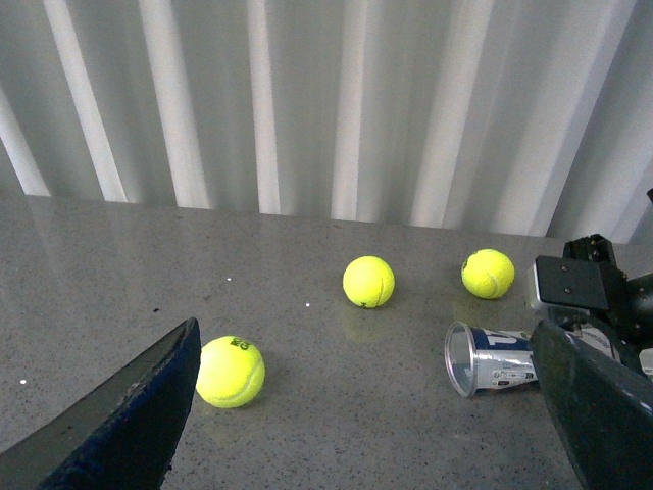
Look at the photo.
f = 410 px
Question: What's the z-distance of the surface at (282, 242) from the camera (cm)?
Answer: Along the camera's viewing axis, the surface at (282, 242) is 67.0 cm out.

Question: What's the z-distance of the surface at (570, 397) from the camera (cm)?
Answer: Along the camera's viewing axis, the surface at (570, 397) is 8.6 cm out.

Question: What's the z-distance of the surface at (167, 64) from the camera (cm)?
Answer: Along the camera's viewing axis, the surface at (167, 64) is 61.0 cm out.

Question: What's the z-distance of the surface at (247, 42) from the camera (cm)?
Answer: Along the camera's viewing axis, the surface at (247, 42) is 60.0 cm out.

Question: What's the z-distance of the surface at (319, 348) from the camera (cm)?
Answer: Along the camera's viewing axis, the surface at (319, 348) is 47.1 cm out.

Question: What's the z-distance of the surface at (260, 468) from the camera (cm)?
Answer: Along the camera's viewing axis, the surface at (260, 468) is 34.6 cm out.

